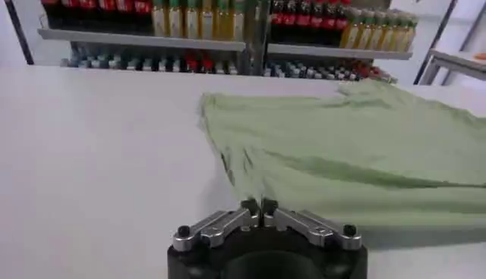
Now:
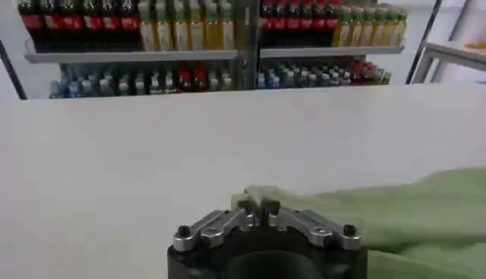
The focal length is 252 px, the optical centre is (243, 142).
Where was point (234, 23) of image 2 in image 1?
[244, 15]
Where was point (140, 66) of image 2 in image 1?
[150, 52]
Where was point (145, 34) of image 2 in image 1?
[156, 19]
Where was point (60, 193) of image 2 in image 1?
[63, 146]
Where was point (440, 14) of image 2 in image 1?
[451, 24]
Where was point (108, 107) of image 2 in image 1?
[114, 79]
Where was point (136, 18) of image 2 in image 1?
[148, 2]
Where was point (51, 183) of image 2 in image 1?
[55, 137]
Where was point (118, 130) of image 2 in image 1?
[122, 99]
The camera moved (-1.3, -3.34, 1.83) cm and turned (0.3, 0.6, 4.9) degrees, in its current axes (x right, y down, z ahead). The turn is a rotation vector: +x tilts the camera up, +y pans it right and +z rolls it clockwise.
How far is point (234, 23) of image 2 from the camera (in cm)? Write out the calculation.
In image 1: (244, 15)
Lens distortion: small
With the camera's turn undone = (244, 15) rotated by (-0.3, -0.6, -4.9) degrees = (231, 17)
Shift in y = 17 - 23 = -6 px, too small to triangulate
Depth ≈ 117.5 cm
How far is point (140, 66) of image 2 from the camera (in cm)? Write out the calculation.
In image 1: (150, 52)
Lens distortion: small
With the camera's turn undone = (150, 52) rotated by (-0.3, -0.6, -4.9) degrees = (140, 62)
Shift in y = 62 - 66 = -4 px, too small to triangulate
Depth ≈ 135.4 cm
